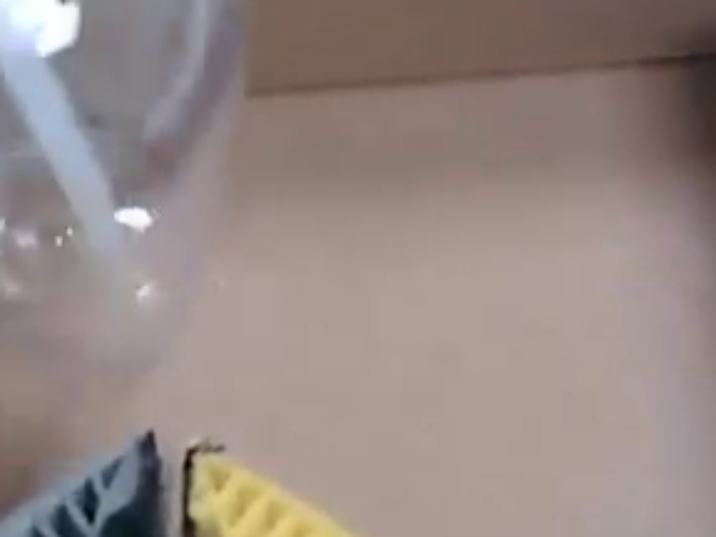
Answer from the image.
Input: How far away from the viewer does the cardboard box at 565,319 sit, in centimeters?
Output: approximately 17.7 centimeters
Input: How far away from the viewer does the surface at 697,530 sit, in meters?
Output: approximately 0.171 meters
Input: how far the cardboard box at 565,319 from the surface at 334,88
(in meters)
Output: approximately 0.052 meters
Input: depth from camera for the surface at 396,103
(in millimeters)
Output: approximately 183 millimeters
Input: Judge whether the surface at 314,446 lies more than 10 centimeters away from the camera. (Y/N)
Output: Y
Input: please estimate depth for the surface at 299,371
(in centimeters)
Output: approximately 16.8 centimeters
